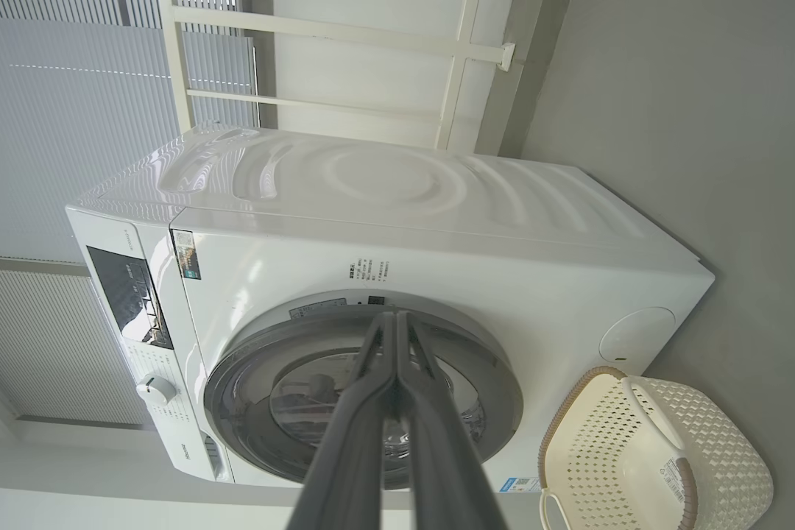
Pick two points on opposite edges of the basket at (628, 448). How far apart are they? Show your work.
Actual span ≈ 29.5 cm
Endpoints: (541, 448), (754, 448)
Span in pixels = 754 − 541 = 213 px
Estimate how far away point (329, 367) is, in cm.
52.1
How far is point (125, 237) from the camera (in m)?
0.415
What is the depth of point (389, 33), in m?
1.078
